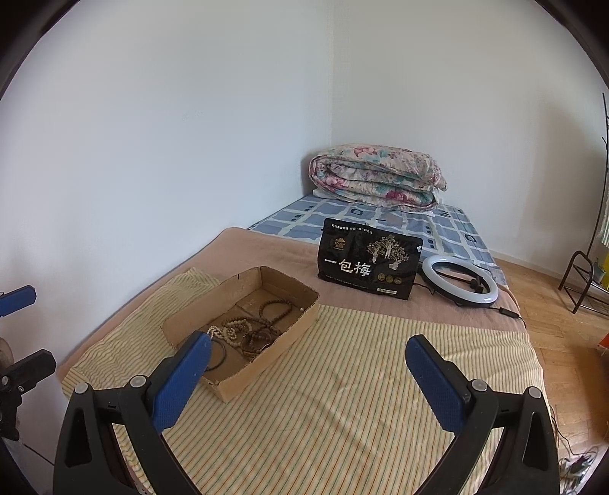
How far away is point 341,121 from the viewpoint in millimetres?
1452

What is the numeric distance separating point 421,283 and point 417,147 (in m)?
1.243

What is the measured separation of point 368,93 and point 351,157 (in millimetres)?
691

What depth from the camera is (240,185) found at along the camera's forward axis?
2.669 ft

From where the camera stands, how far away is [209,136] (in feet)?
1.965

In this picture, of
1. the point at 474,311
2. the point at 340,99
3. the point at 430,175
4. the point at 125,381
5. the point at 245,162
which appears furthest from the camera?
the point at 340,99

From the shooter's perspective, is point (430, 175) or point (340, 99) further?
point (340, 99)

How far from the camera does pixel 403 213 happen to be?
113.5 cm

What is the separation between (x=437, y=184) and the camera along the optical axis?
3.322ft

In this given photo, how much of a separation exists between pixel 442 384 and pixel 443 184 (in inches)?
48.61

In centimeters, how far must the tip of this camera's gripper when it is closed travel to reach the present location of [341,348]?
29.6

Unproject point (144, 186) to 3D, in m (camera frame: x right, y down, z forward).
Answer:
(-0.399, -0.194, 0.454)

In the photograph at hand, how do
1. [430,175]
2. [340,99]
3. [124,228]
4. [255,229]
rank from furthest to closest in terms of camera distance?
[340,99], [430,175], [255,229], [124,228]

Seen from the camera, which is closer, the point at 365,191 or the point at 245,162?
the point at 245,162

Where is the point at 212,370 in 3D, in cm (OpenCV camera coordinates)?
(-15.5, 17.5, 33.8)

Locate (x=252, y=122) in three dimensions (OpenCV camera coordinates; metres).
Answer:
(-0.205, -0.538, 0.755)

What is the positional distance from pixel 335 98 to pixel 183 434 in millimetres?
1873

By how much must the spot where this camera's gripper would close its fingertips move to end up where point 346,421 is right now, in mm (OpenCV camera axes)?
(55, 185, 144)

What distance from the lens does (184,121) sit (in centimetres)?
49.2

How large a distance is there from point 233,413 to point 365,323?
0.298 m

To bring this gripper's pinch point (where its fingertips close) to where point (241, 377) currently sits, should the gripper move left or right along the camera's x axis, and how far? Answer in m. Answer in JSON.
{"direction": "left", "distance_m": 0.092}

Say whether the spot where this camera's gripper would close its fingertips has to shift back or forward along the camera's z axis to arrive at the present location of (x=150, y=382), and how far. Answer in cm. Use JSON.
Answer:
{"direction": "back", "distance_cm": 6.5}

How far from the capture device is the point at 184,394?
0.076m

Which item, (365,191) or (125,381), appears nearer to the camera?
(125,381)

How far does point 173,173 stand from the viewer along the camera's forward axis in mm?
527

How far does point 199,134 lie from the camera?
561mm

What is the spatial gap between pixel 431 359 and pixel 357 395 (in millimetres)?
282
